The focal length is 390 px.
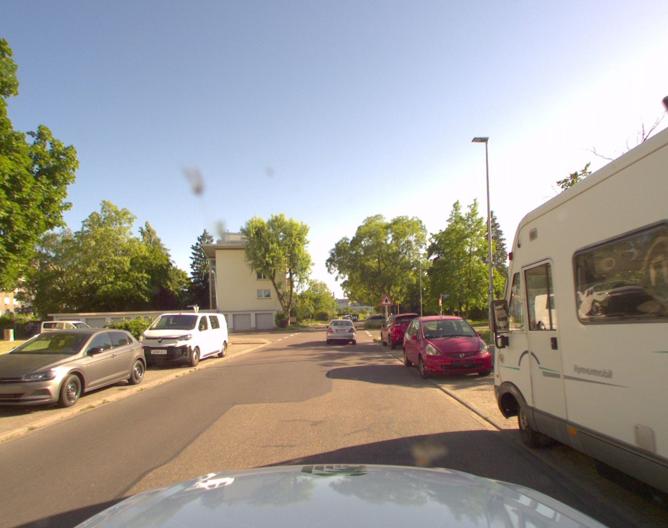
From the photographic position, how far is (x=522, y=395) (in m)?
4.33

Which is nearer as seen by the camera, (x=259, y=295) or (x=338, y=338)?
(x=338, y=338)

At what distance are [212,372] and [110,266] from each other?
155 ft

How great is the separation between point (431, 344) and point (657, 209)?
24.4ft

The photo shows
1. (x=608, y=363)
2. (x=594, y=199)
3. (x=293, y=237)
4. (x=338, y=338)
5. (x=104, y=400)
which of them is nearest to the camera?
(x=608, y=363)

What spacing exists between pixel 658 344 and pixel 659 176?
3.38ft

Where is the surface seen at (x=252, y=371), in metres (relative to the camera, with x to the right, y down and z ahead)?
(-2.52, 3.26, 11.76)

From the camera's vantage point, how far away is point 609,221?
9.74 feet

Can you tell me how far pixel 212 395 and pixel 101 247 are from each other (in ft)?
186

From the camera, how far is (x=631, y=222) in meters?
2.77

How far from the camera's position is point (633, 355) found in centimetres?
270

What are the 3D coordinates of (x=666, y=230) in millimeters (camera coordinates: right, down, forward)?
(2013, -186, 2470)

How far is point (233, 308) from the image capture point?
57776 mm

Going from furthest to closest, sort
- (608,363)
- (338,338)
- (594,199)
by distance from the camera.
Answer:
(338,338)
(594,199)
(608,363)

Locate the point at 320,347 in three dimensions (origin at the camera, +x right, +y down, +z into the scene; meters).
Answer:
(-0.72, 4.26, 19.66)

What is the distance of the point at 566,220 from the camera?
351 centimetres

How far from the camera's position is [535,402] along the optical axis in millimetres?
4039

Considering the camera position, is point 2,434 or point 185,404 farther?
point 185,404

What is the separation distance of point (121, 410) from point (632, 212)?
7.76 m

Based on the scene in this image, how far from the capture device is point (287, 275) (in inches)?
2300

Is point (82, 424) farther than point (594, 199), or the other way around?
point (82, 424)

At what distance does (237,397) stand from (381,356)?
8.46 m

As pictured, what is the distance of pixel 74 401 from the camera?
719 cm
